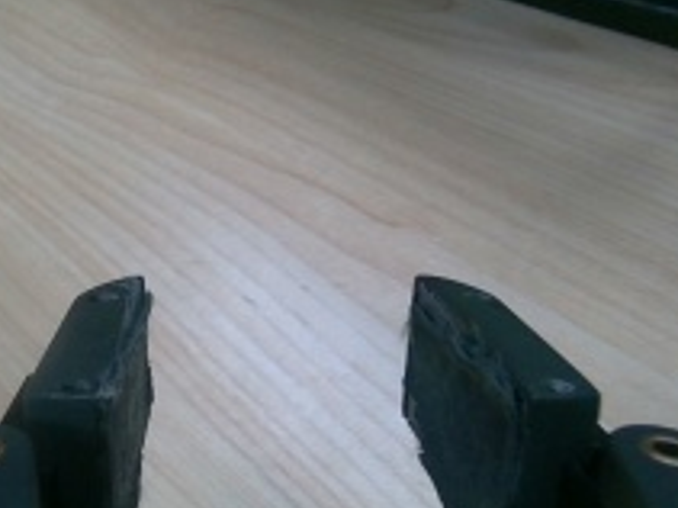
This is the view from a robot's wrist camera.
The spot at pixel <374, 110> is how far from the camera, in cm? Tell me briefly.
In this image, the depth of the spot at pixel <374, 110> is roughly 25.2 cm.

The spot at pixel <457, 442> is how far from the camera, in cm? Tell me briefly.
In this image, the depth of the spot at pixel <457, 442> is roughly 9.0 cm.

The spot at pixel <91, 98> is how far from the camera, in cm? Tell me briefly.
In this image, the depth of the spot at pixel <91, 98> is roughly 27.7 cm.

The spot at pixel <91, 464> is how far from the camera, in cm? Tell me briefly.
In this image, the depth of the spot at pixel <91, 464> is roughly 7.0 cm.

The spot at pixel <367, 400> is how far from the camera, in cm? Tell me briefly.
In this image, the depth of the spot at pixel <367, 400> is roughly 18.9 cm.

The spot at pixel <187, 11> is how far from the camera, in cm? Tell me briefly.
In this image, the depth of the spot at pixel <187, 11> is roughly 30.1 cm.

